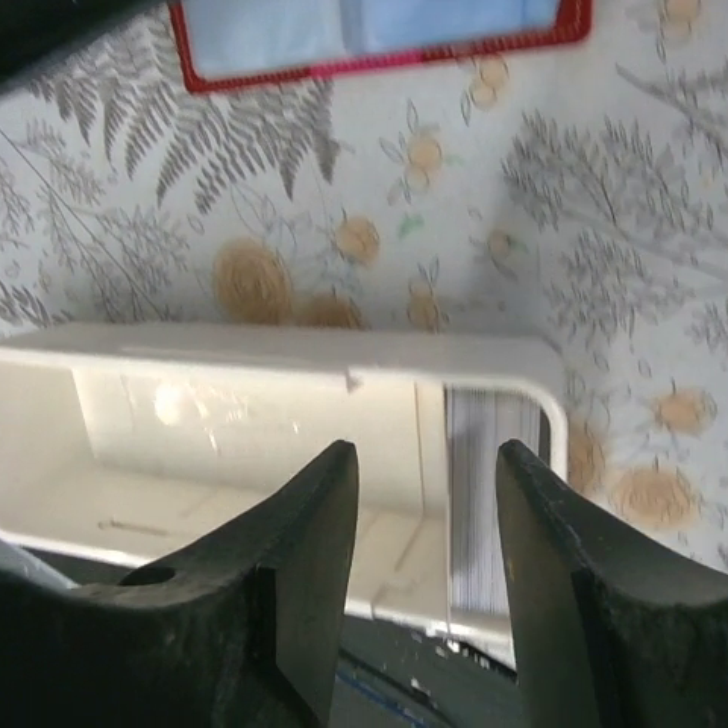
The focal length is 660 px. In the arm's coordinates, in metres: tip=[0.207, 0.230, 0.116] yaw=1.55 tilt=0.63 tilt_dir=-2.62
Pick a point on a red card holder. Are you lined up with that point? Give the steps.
Red card holder: at (567, 31)
Spot straight below the gripper: (492, 374)
Error right in the picture ≈ 0.007 m
Error up in the picture ≈ 0.099 m
Picture right, in the arm's axes = (cos(yaw), sin(yaw)) = (cos(1.55), sin(1.55)) = (0.021, 1.000)
Picture up, in the arm's axes = (-sin(yaw), cos(yaw)) = (-1.000, 0.021)
Move = error right × picture right + error up × picture up = 0.007 × (0.021, 1.000) + 0.099 × (-1.000, 0.021) = (-0.099, 0.009) m
New position = tip + move = (0.207, 0.230) + (-0.099, 0.009) = (0.108, 0.239) m
Length of the move = √((-0.099)² + 0.009²) = 0.099 m
Lined up (within 0.02 m)? 0.099 ≥ 0.02, so no
